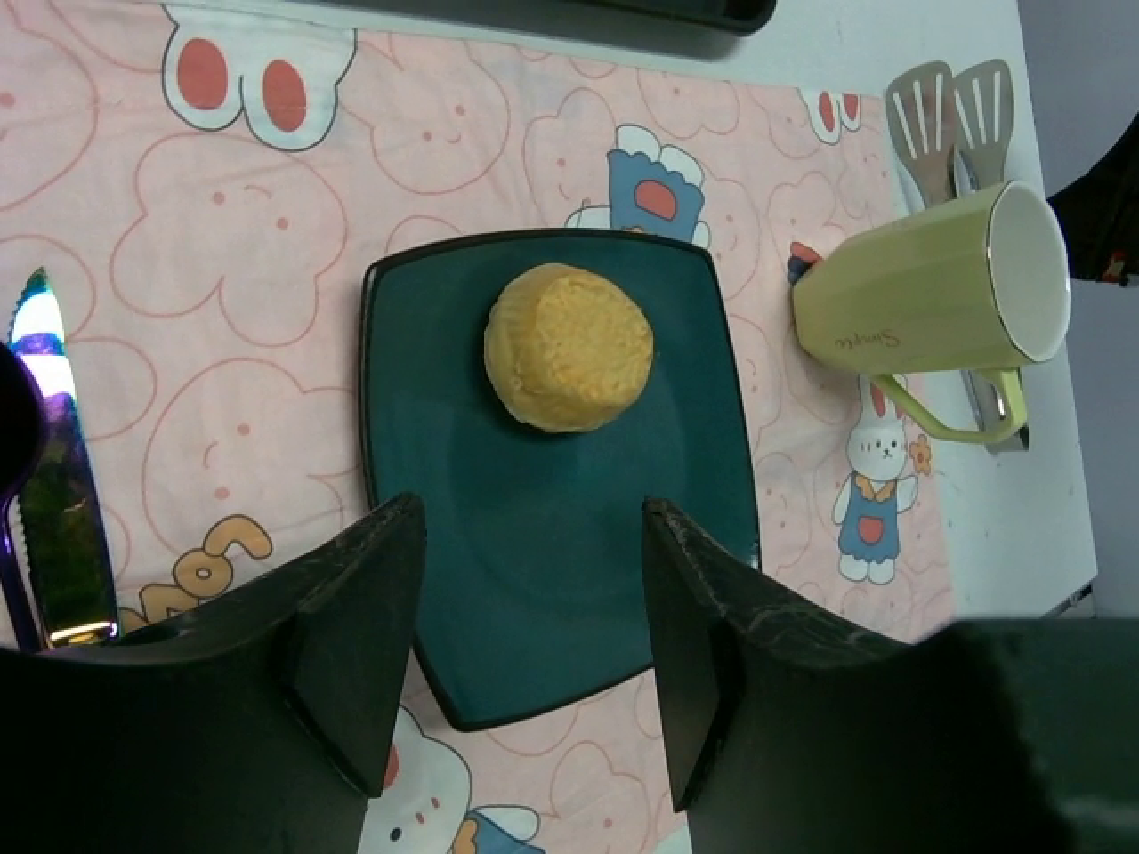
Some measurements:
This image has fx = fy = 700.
As seen in the frame, should the plate at (534, 588) be carried up or down to reach the bun? Answer in JSON. Answer: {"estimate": "up"}
Compared with 0.1 metres, is the bun narrower? Answer in JSON. Answer: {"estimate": true}
